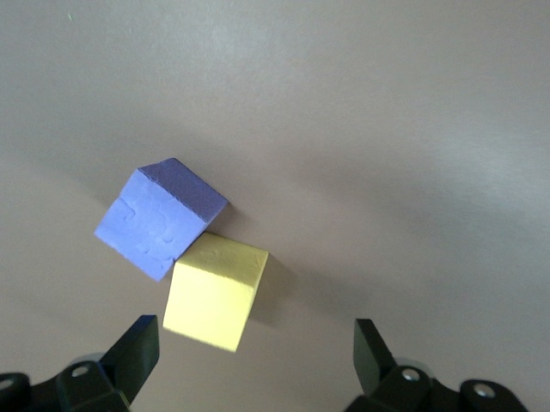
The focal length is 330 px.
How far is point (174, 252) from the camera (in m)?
0.23
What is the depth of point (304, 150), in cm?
26.1
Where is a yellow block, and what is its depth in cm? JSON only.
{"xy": [218, 272], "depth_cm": 23.8}
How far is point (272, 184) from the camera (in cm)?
27.2
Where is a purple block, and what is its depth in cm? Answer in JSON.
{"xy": [165, 206], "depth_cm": 22.5}
